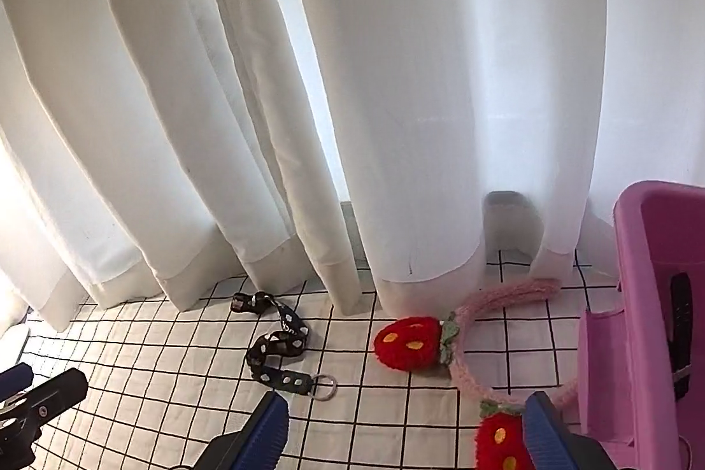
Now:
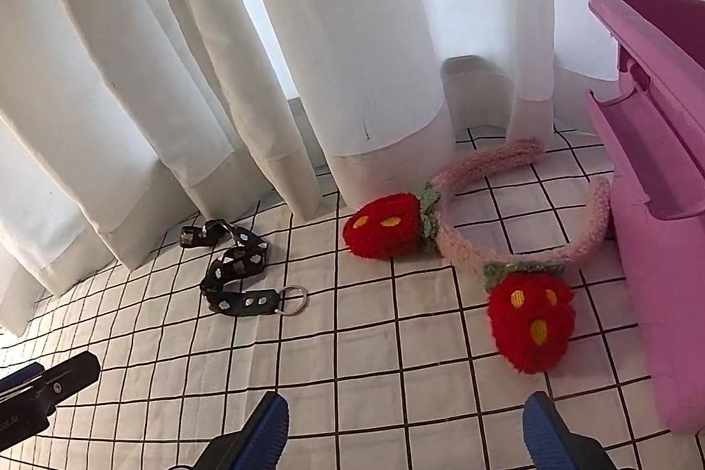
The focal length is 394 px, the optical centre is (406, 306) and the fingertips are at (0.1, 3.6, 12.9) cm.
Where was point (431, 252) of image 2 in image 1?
[443, 373]
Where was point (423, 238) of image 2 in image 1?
[439, 363]
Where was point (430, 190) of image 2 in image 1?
[452, 322]
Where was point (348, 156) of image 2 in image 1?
[391, 281]
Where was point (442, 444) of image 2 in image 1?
out of view
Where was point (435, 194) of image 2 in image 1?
[455, 328]
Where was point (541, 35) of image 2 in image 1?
[576, 195]
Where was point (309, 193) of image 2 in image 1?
[351, 295]
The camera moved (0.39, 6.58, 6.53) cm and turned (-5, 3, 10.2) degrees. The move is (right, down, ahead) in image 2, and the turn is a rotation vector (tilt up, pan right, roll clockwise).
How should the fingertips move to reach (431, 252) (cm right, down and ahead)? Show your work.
Match in image 1: (443, 373)
Lens distortion: small
Without the rotation = (443, 373) rotated by (5, -3, -10.2) degrees = (430, 332)
Parallax in y = 332 - 252 = 80 px
Pixels from centre = 332 - 306 = 26 px
Depth = (focal length * move down - pixels from centre * move ahead) / parallax = (394 * 6.58 - 26 * 6.53) / 80 = (2592.52 - 169.78) / 80 = 2422.74 / 80 = 30.3 cm
Right of the camera = (x - centre x) * depth / focal length = (431 - 406) * 30.3 / 394 = 1.9 cm
Down from the camera = (y - centre y) * depth / focal length = (252 - 306) * 30.3 / 394 = -4.2 cm
From the fingertips = (right, down, depth) - fingertips = (1.9, -4.2, 30.3) - (0.1, 3.6, 12.9) = (1.8, -7.8, 17.4) cm
Would closing now pinch that exact spot? no
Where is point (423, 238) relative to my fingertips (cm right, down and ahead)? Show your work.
Match in image 1: (439, 363)
Lens distortion: small
Without the rotation = (439, 363) rotated by (5, -3, -10.2) degrees = (425, 323)
Parallax in y = 323 - 238 = 85 px
Pixels from centre = 323 - 306 = 17 px
Depth = (focal length * move down - pixels from centre * move ahead) / parallax = (394 * 6.58 - 17 * 6.53) / 85 = (2592.52 - 111.01) / 85 = 2481.51 / 85 = 29.2 cm
Right of the camera = (x - centre x) * depth / focal length = (423 - 406) * 29.2 / 394 = 1.3 cm
Down from the camera = (y - centre y) * depth / focal length = (238 - 306) * 29.2 / 394 = -5.0 cm
From the fingertips = (right, down, depth) - fingertips = (1.3, -5.0, 29.2) - (0.1, 3.6, 12.9) = (1.2, -8.6, 16.3) cm
Would closing now pinch that exact spot? no
